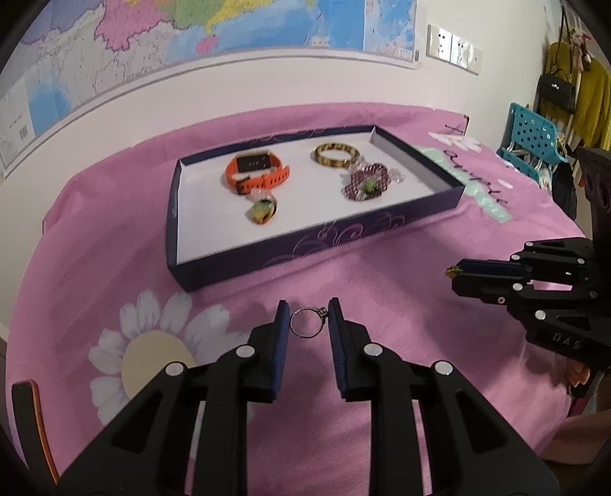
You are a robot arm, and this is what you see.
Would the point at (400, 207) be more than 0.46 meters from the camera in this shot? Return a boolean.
false
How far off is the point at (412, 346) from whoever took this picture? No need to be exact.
roughly 13 centimeters
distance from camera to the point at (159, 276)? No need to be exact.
roughly 17 centimeters
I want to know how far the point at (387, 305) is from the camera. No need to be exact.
roughly 16 centimeters
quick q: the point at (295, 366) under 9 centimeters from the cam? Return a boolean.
false
